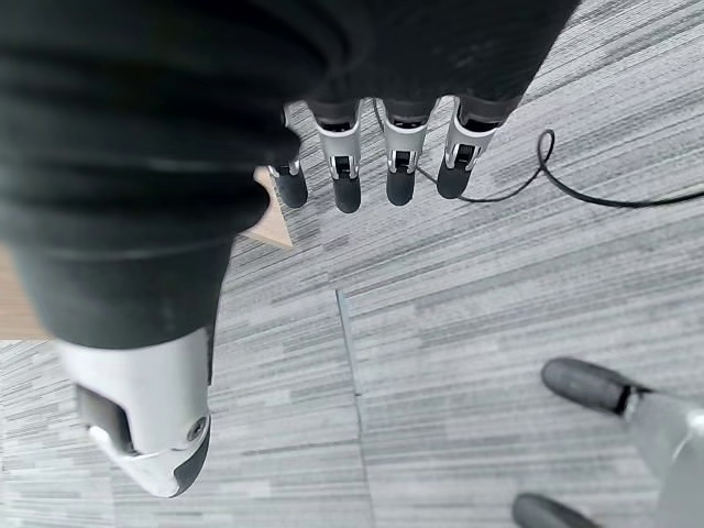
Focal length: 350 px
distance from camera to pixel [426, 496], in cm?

Approx. 63.5 centimeters

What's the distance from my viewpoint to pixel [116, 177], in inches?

Approx. 1.7 inches

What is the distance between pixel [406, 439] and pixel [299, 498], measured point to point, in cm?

Approx. 29.9 centimeters

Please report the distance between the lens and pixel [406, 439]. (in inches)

Approx. 26.1 inches

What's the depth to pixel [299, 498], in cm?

Approx. 76.7 centimeters

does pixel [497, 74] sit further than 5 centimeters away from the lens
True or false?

True

